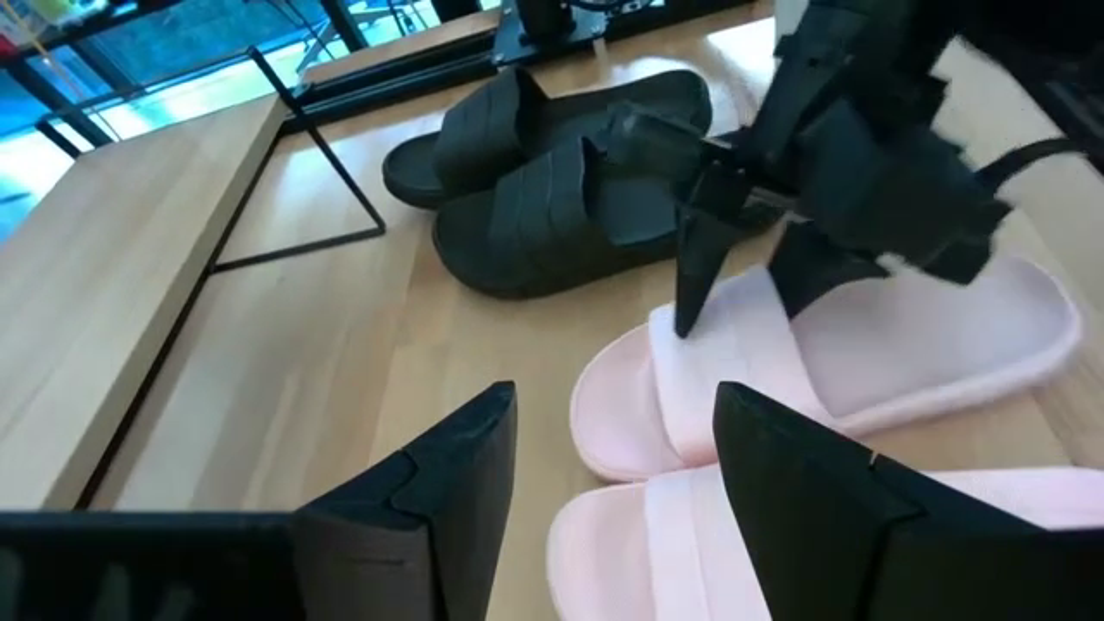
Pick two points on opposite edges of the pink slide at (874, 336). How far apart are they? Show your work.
Physical size ≈ 26.6 cm
Opposite edges: (572, 399), (1069, 296)
Size in pixels = √((1069 − 572)² + (399 − 296)²) = 508 px
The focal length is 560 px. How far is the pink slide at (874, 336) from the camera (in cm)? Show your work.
Depth = focal length × physical size ÷ size in pixels = 560 × 26.6 ÷ 508 = 29.3 cm
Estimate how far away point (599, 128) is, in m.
0.455
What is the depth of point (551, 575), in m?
0.262
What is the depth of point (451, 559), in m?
0.065
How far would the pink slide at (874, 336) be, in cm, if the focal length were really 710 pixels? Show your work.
Depth = focal length × physical size ÷ size in pixels = 710 × 26.6 ÷ 508 = 37.2 cm
